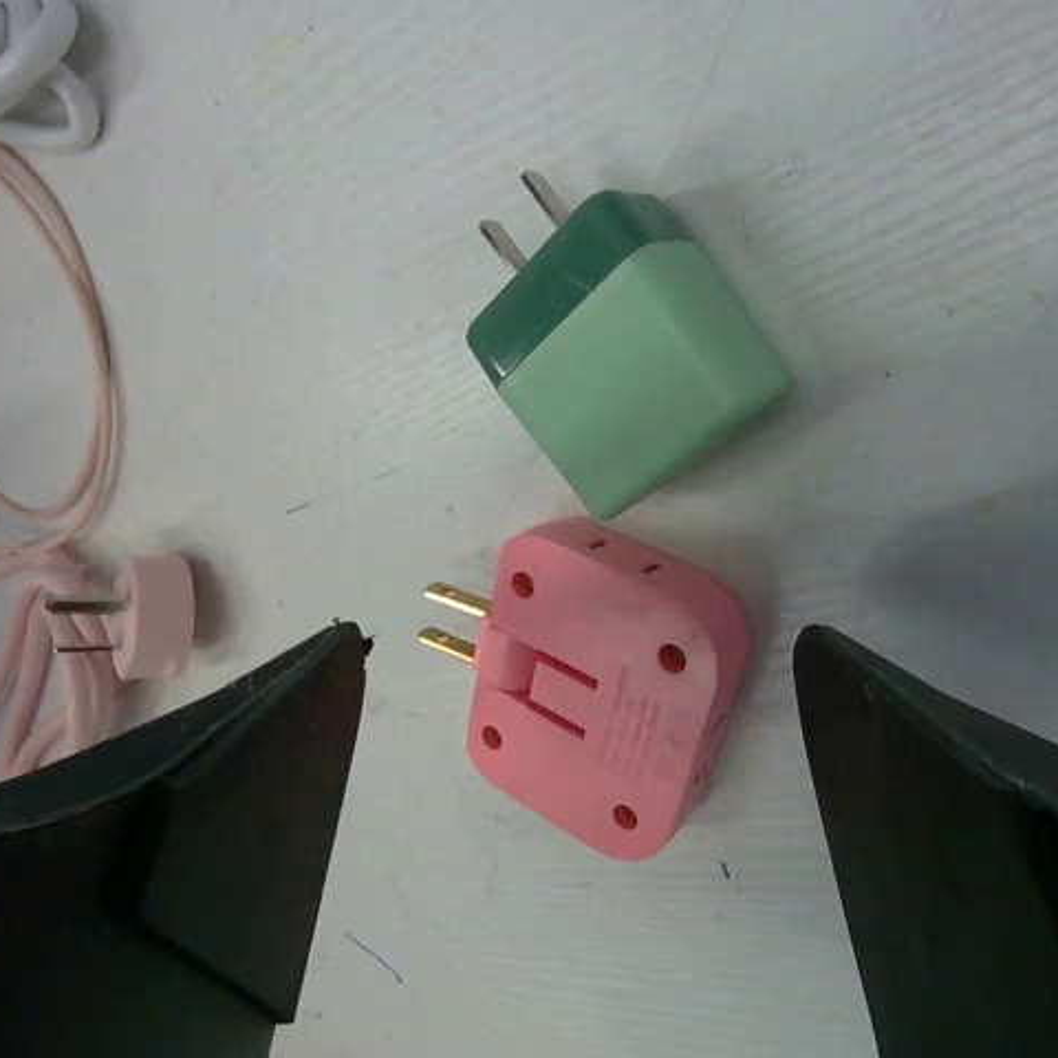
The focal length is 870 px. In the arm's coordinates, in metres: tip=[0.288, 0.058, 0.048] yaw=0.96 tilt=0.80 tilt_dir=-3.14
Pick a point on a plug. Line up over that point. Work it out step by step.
Plug: at (609, 655)
Where the gripper would land: (634, 612)
Gap right in the picture ≈ -0.005 m
Gap up in the picture ≈ -0.010 m
Picture right, in the arm's axes = (cos(yaw), sin(yaw)) = (cos(0.96), sin(0.96)) = (0.574, 0.819)
Picture up, in the arm's axes = (-sin(yaw), cos(yaw)) = (-0.819, 0.574)
Move = gap right × picture right + gap up × picture up = -0.005 × (0.574, 0.819) + (-0.010) × (-0.819, 0.574) = (0.005, -0.010) m
Target = tip + move = (0.288, 0.058) + (0.005, -0.010) = (0.293, 0.048) m
Distance to move = √(0.005² + (-0.010)²) = 0.011 m
Already lined up (within 0.02 m)? 0.011 < 0.02, so yes
